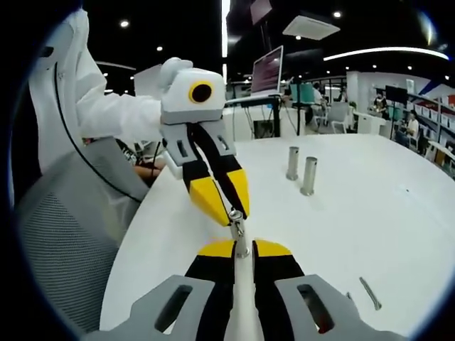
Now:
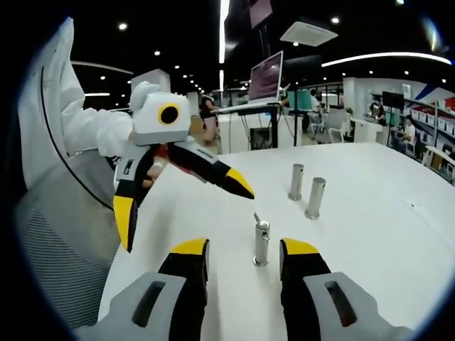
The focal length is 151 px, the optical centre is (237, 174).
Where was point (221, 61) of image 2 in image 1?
[224, 55]
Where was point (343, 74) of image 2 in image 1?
[347, 68]
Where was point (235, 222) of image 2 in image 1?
hidden
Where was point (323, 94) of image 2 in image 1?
[327, 88]
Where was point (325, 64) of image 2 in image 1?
[328, 58]
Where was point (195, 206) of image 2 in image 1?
hidden
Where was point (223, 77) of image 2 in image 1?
[226, 70]
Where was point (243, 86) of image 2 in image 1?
[246, 79]
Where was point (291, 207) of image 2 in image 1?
[288, 186]
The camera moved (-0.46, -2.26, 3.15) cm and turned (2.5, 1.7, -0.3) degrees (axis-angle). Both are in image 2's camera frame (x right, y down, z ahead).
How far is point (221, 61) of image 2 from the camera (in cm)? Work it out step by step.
Match in image 1: (224, 55)
Lens distortion: too large to triangulate
Estimated depth ≈ 332.2 cm
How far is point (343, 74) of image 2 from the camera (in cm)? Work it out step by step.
Match in image 1: (347, 68)
Lens distortion: too large to triangulate
Estimated depth ≈ 348.4 cm
